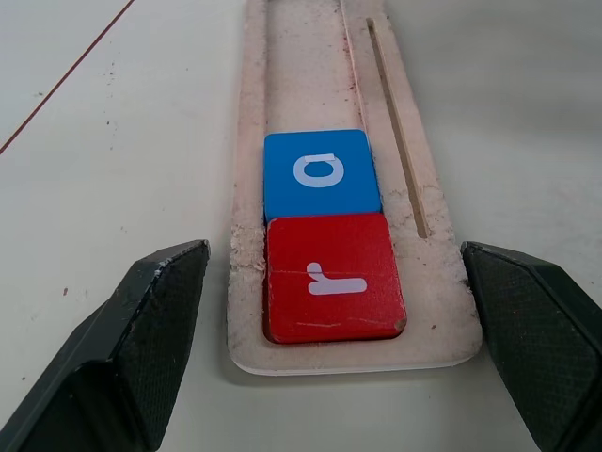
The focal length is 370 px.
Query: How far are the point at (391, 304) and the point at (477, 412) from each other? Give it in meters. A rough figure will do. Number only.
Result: 0.03
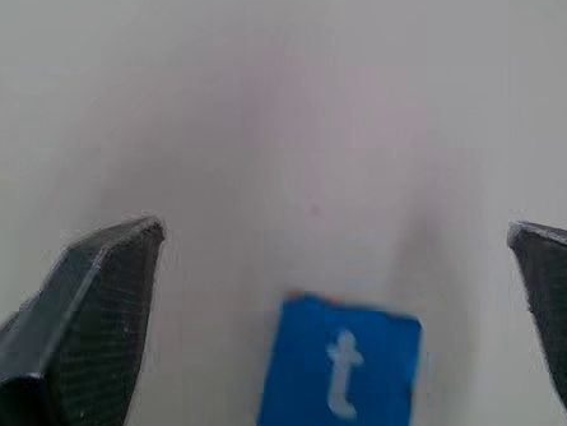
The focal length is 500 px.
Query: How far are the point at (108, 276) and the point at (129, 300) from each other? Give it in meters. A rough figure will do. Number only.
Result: 0.01
